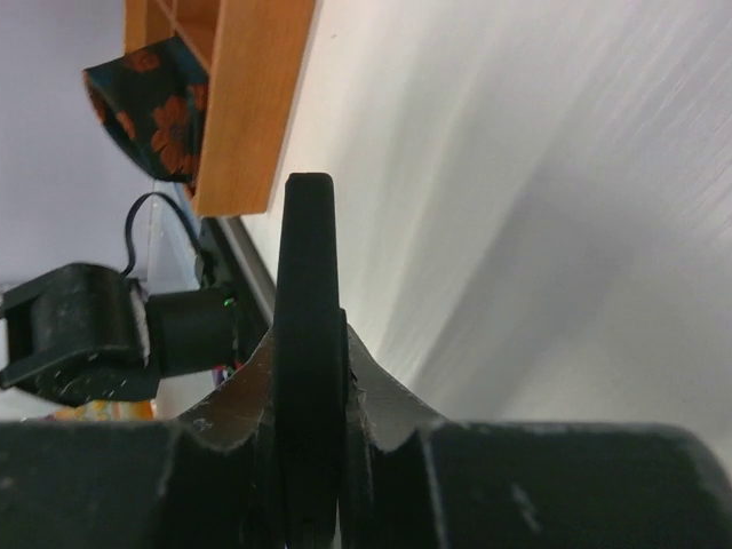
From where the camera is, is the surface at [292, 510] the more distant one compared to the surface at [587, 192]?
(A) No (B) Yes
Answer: (A) No
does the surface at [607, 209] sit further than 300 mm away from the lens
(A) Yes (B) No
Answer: (B) No
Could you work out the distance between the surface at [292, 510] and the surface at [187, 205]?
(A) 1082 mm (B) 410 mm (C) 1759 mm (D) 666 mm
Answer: (B) 410 mm
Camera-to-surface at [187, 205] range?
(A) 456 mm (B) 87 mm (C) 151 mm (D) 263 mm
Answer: (A) 456 mm
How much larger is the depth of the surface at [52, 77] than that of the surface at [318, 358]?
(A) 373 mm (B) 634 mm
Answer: (A) 373 mm
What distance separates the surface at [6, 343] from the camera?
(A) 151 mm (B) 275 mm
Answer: (B) 275 mm
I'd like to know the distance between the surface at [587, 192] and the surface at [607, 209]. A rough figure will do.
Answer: 8 mm
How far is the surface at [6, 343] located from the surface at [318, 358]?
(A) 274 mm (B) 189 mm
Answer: (A) 274 mm
